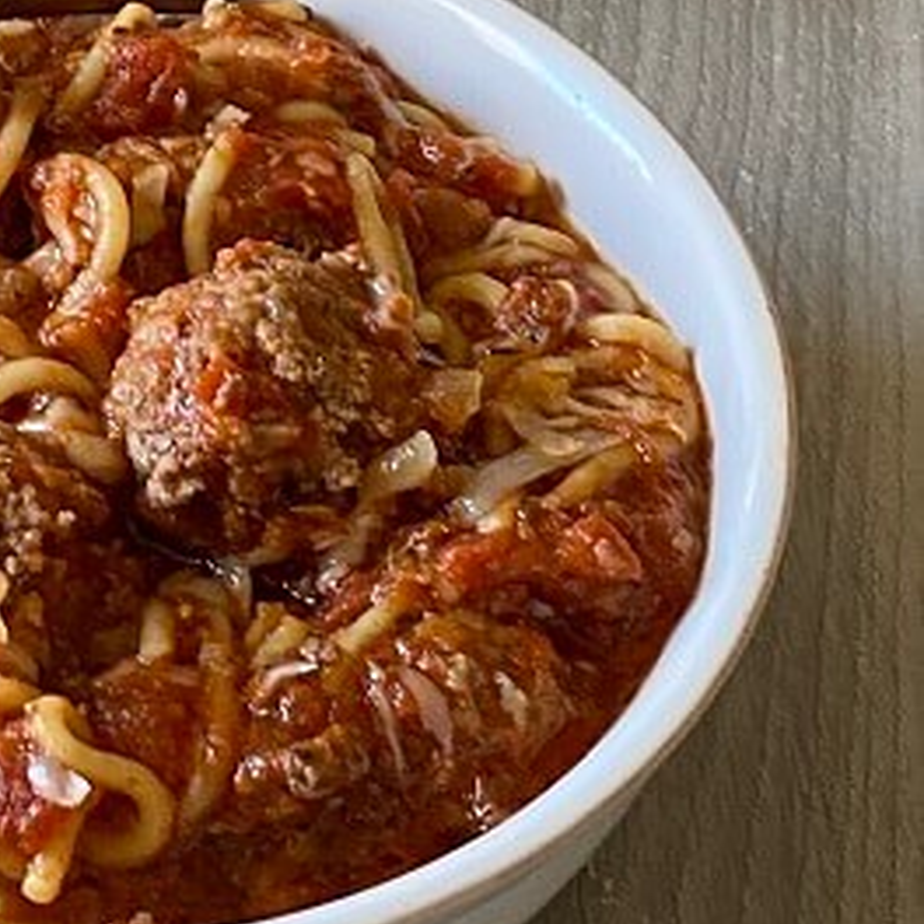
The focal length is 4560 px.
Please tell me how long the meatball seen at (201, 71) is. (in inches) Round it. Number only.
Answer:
2
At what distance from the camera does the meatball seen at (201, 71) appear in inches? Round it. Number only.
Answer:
23
